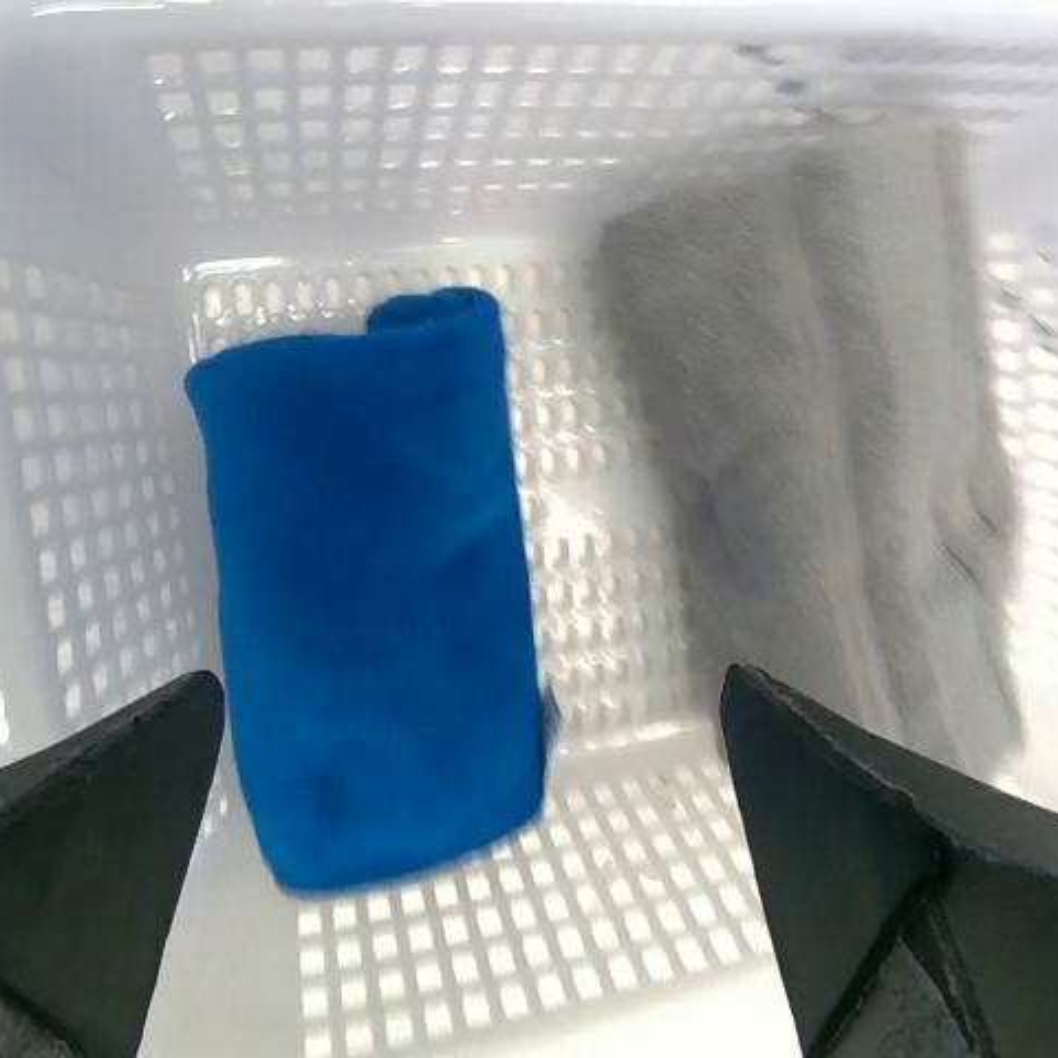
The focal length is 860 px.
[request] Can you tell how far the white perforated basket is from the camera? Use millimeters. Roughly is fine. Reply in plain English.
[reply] I'd estimate 226 millimeters.
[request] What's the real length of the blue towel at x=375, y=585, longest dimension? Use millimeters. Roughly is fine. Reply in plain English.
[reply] I make the blue towel at x=375, y=585 about 151 millimeters.
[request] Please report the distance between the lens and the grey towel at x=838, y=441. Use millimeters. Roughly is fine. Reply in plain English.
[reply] The depth is 244 millimeters.
